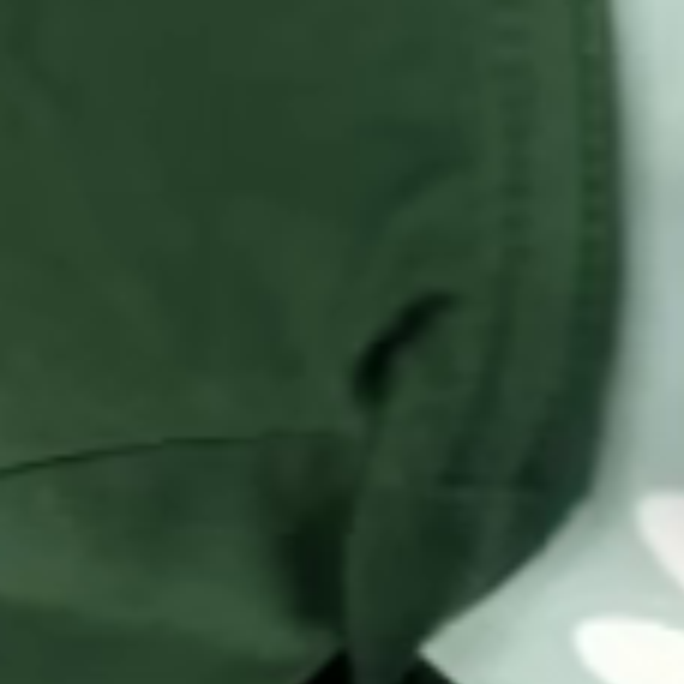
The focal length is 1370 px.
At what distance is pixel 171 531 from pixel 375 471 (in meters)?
0.033

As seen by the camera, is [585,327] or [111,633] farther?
[111,633]

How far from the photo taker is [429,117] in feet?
0.429

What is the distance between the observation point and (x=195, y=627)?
0.179 meters

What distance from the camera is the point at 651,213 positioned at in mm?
128

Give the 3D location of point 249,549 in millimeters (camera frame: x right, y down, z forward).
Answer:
(-11, 26, 169)

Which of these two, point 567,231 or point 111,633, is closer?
point 567,231

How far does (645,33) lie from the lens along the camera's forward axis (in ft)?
0.395

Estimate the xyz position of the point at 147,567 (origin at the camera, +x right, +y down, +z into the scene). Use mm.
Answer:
(-25, 29, 176)

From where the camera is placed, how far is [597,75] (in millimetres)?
123

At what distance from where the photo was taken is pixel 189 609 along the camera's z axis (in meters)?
0.178

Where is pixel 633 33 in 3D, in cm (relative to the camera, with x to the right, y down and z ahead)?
(2.5, -2.7, 12.1)

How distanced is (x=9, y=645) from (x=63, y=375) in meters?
0.051

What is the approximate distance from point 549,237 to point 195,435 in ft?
0.171

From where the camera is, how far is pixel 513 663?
0.542 ft

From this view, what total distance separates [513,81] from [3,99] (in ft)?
0.182

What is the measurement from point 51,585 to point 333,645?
0.041 meters

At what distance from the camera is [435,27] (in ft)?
0.413

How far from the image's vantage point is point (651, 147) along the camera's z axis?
125 mm

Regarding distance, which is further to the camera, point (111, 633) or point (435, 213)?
point (111, 633)
